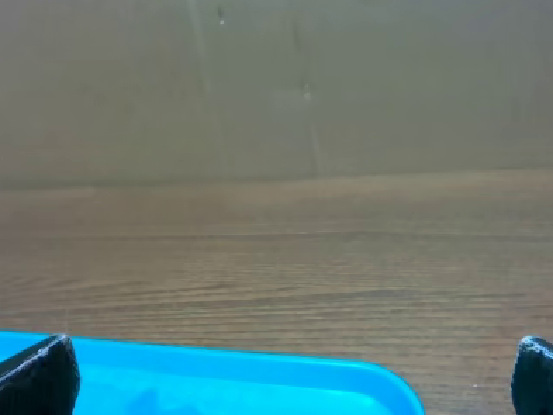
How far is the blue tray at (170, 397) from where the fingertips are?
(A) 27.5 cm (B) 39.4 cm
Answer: A
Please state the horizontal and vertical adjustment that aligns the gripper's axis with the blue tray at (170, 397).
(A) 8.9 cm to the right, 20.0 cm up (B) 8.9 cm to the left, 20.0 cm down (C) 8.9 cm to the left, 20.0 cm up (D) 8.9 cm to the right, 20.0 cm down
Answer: B
